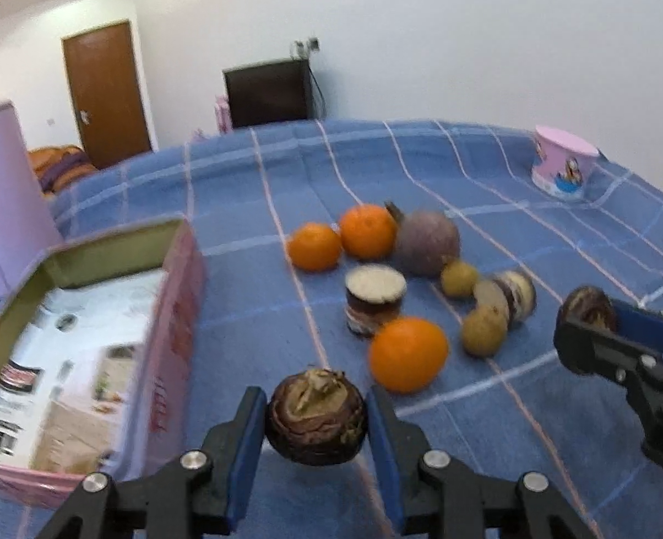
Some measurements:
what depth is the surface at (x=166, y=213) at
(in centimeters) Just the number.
35.5
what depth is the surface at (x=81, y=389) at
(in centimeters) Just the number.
15.3
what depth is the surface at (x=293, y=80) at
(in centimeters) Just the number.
148.6
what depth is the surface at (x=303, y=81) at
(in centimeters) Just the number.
145.0
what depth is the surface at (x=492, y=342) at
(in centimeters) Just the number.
16.2
